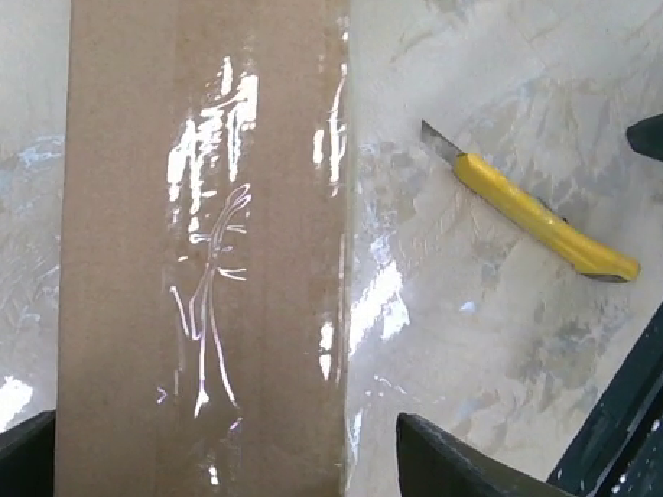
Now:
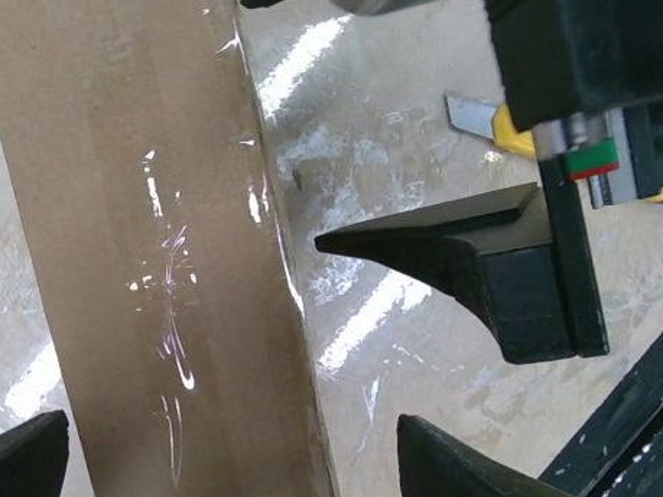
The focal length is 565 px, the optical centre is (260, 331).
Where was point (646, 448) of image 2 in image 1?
[623, 478]
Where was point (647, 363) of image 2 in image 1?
[614, 392]
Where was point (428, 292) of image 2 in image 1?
[406, 321]
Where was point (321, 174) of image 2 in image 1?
hidden
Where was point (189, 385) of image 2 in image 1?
moved
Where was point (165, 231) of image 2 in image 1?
moved
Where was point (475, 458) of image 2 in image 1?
on the gripper
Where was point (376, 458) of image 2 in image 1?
out of view
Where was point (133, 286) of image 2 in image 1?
moved
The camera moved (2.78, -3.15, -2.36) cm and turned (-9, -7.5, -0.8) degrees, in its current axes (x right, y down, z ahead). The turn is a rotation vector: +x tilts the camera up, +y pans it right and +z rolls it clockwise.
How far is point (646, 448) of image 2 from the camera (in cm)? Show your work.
Match in image 1: (623, 478)
Lens distortion: small
With the camera's turn undone = (623, 478) rotated by (9, 7.5, 0.8) degrees = (722, 402)
Shift in x = 722 − 646 = 76 px
Pixels from centre = 722 − 260 = 462 px
Depth = (focal length × move right − pixels from centre × move ahead) / shift = (565 × 2.78 − 462 × (-2.36)) / 76 = (1570.7 − (-1090.32)) / 76 = 2661.02 / 76 = 35.0 cm
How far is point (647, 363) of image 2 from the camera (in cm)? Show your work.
Match in image 1: (614, 392)
Lens distortion: small
With the camera's turn undone = (614, 392) rotated by (9, 7.5, 0.8) degrees = (724, 310)
Shift in x = 724 − 647 = 77 px
Pixels from centre = 724 − 260 = 464 px
Depth = (focal length × move right − pixels from centre × move ahead) / shift = (565 × 2.78 − 464 × (-2.36)) / 77 = (1570.7 − (-1095.04)) / 77 = 2665.74 / 77 = 34.6 cm
